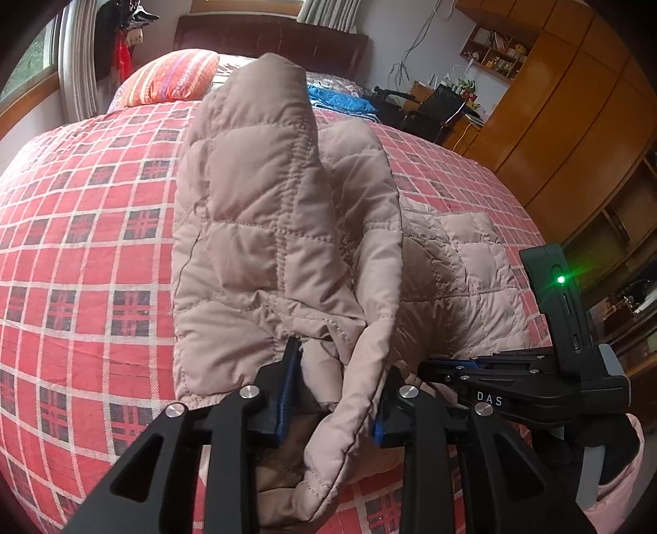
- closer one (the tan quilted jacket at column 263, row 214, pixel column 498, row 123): tan quilted jacket at column 263, row 214
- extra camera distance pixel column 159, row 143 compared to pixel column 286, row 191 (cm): 15.8
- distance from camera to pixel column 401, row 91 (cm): 209.5
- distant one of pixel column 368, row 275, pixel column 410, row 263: pixel column 410, row 263
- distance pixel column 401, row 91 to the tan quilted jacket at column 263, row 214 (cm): 292.0
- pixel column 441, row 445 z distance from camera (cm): 5.4
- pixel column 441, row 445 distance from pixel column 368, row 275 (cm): 8.8
